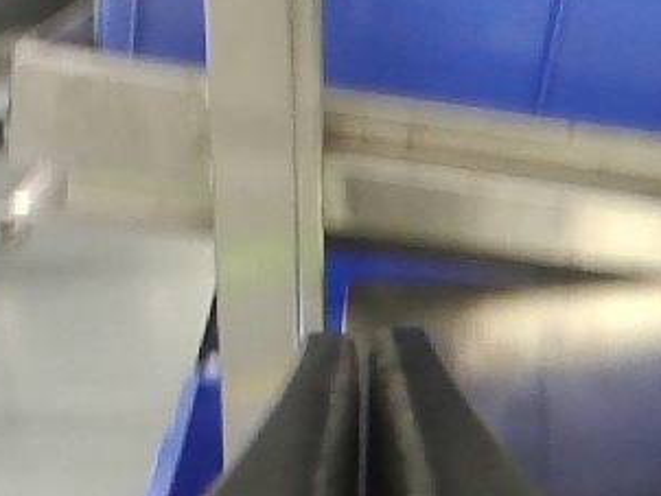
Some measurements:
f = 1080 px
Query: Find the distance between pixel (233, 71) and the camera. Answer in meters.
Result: Looks like 0.599 m.
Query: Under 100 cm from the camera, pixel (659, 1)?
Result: Yep.
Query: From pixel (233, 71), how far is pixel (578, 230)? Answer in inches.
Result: The distance is about 8.9 in.
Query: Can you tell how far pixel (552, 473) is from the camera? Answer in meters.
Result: I'd estimate 0.454 m.
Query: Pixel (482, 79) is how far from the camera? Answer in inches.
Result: The camera is 29.3 in from pixel (482, 79).
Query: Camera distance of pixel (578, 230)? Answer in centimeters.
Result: 64.4 cm or so.
